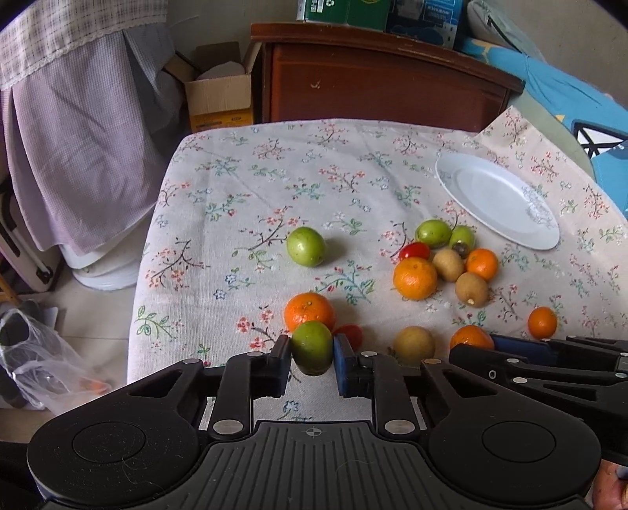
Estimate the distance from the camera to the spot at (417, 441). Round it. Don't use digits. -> Six centimetres.
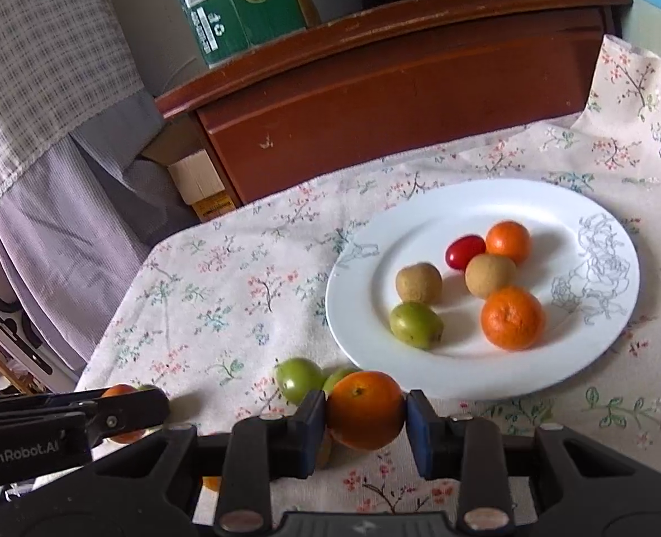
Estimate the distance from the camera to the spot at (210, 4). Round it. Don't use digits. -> Thirty-three centimetres.
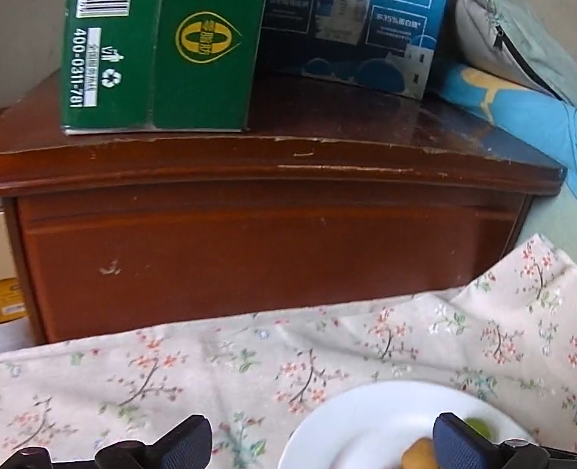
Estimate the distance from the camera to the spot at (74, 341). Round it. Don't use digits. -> Thirty-one centimetres.
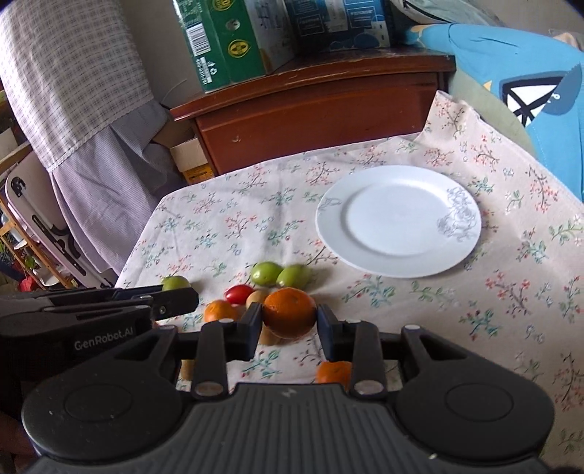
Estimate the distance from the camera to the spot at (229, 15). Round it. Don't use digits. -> Twenty-nine centimetres.
